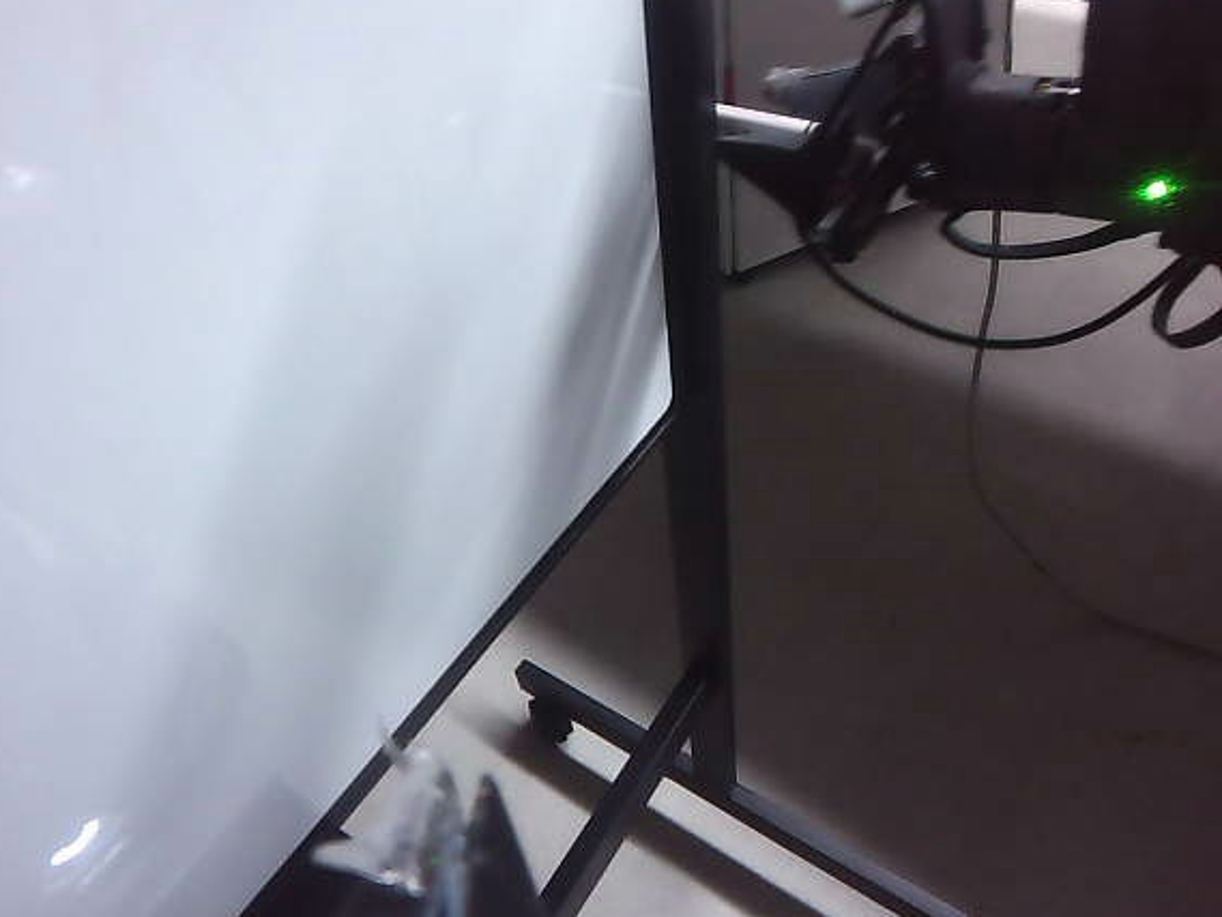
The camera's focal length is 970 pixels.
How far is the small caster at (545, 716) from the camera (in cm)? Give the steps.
Actual size ≈ 6.1 cm
Opposite edges: (529, 700), (566, 737)
Apparent size = √((566 − 529)² + (737 − 700)²) = 52 px
Distance from the camera = focal length × actual size / apparent size = 970 × 6.1 / 52 = 113.8 cm
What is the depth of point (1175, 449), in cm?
137.0
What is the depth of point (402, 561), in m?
0.434
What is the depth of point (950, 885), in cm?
101.6
